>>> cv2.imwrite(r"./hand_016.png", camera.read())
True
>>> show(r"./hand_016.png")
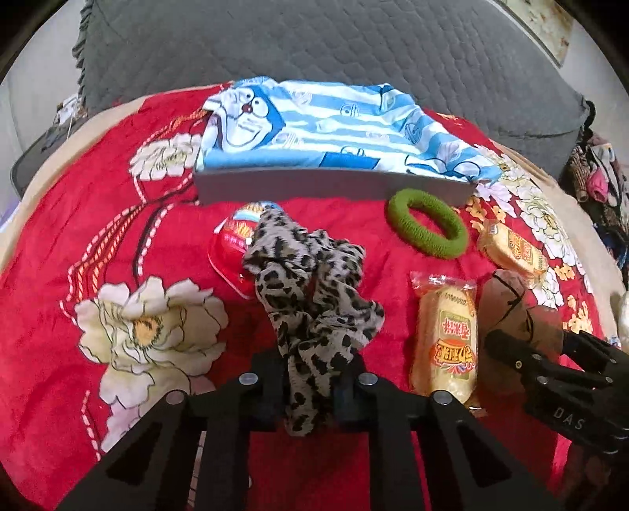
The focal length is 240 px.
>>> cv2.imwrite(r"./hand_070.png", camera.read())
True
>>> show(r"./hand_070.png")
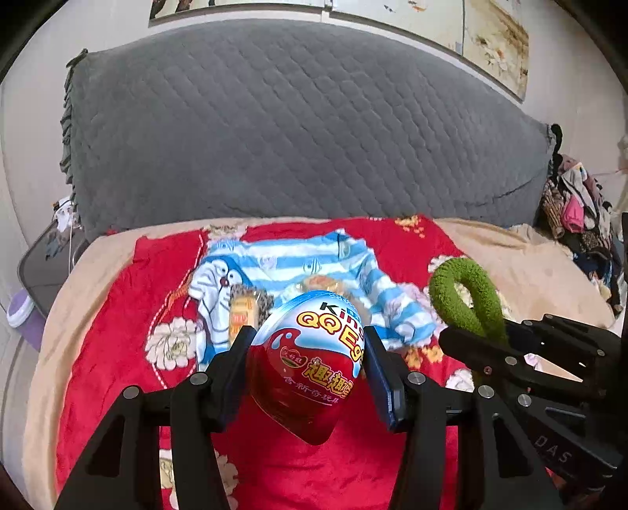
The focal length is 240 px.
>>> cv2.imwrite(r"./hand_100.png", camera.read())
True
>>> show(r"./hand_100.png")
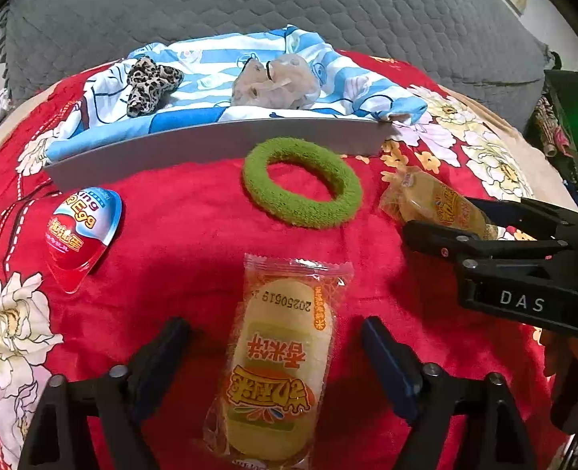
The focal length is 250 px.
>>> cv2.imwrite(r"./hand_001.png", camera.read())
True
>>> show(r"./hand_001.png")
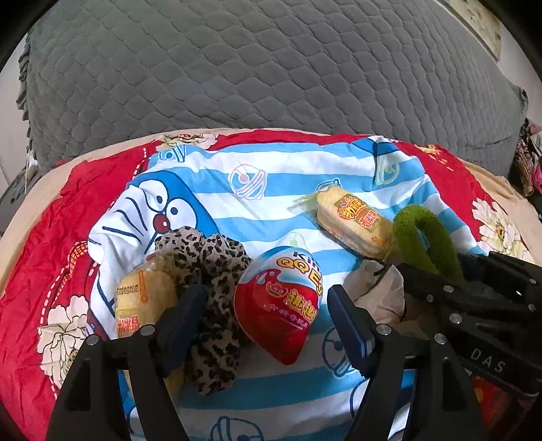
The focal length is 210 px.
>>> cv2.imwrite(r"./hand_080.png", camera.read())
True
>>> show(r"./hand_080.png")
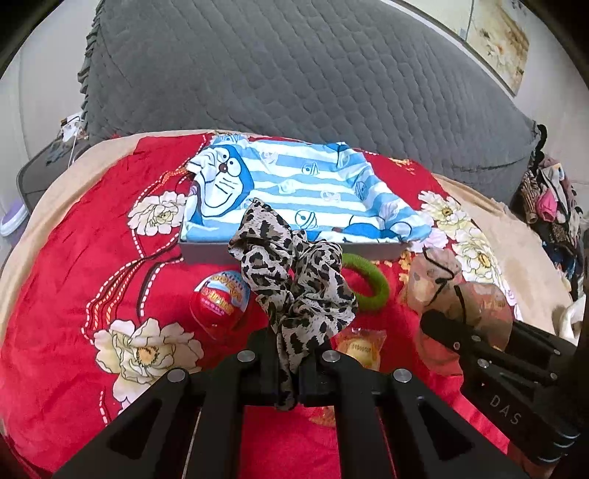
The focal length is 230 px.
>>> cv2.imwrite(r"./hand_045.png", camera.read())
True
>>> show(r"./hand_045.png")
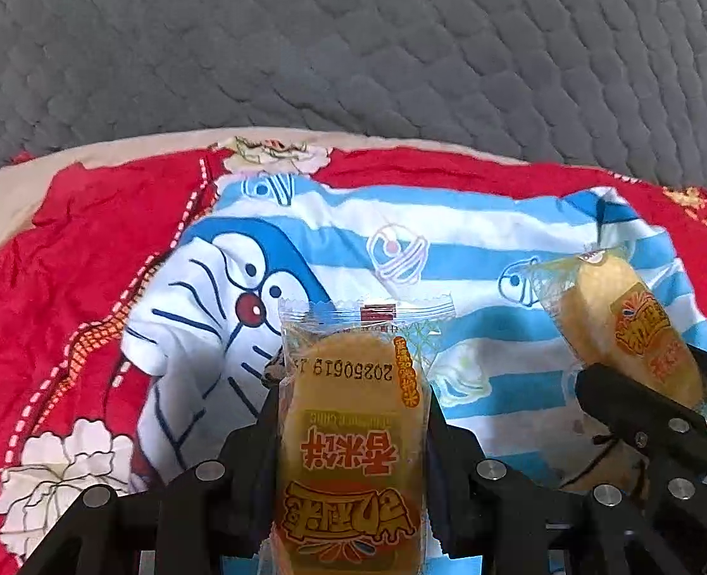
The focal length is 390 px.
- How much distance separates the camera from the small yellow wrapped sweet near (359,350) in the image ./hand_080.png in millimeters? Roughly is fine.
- 186 millimetres
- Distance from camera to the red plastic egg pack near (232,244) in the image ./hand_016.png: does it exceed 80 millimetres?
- yes
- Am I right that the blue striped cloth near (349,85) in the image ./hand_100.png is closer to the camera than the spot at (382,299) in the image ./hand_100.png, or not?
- no
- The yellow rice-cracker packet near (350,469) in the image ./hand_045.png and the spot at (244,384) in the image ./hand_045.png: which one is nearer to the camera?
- the yellow rice-cracker packet near (350,469) in the image ./hand_045.png
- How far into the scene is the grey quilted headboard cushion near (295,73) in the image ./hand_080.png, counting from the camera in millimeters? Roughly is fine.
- 482 millimetres
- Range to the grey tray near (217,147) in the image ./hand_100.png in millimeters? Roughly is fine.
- 169 millimetres
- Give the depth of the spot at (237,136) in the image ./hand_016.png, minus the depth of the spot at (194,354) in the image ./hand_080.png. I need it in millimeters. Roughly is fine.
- 80 millimetres
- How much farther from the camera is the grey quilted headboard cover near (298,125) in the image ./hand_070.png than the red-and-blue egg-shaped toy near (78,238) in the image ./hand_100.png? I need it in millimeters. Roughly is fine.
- 434 millimetres
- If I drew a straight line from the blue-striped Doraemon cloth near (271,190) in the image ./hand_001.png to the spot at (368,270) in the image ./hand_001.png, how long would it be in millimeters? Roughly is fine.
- 110 millimetres
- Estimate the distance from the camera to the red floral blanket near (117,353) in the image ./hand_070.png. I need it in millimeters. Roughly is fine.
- 272 millimetres
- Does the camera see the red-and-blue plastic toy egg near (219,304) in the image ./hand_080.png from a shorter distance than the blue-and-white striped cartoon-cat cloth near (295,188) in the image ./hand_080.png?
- yes
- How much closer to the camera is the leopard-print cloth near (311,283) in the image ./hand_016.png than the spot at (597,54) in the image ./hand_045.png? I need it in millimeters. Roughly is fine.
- 237 millimetres
